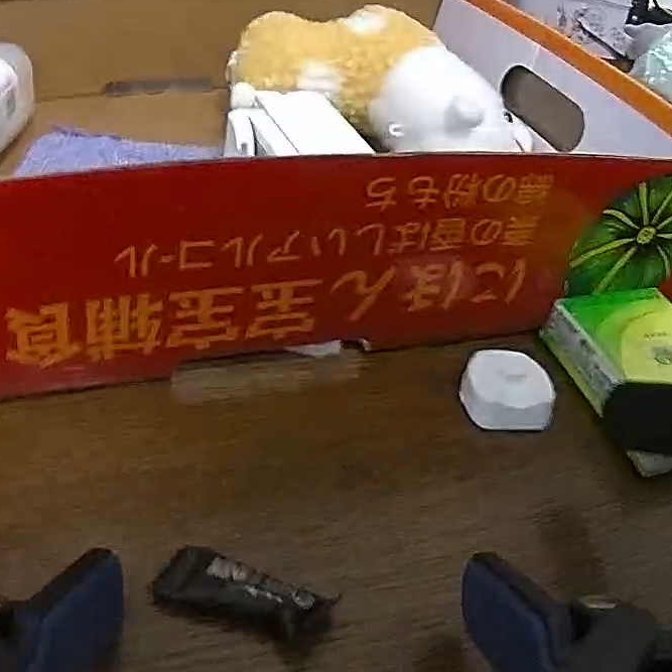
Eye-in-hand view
Question: If a marble started at the green tissue pack seen at (634, 342) and rolled straight toward the right edge of the photo, would it cross the photo's centre line?
Answer: no

Question: To push the red cardboard box seen at (200, 301) off the nearer of the photo's left and right edges, which side of it do I poke, left or right?
Answer: right

